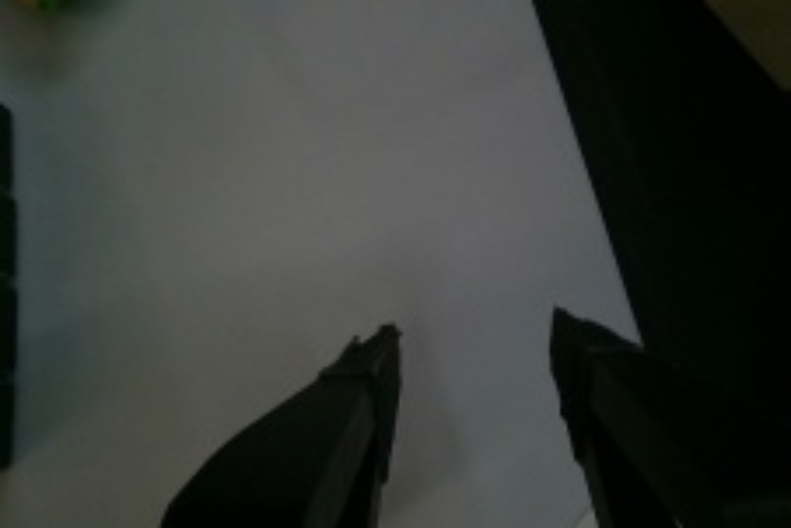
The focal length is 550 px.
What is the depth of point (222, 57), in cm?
19.8
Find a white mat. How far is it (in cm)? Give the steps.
Location: (316, 148)
Edges: (19, 279), (621, 279)
Span in the image = 621 - 19 = 602 px
Physical span: about 21.0 cm
Distance from the camera = focal length * physical span / span in the image = 550 * 21.0 / 602 = 19.2 cm
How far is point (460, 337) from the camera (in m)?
0.200
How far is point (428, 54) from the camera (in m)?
0.214
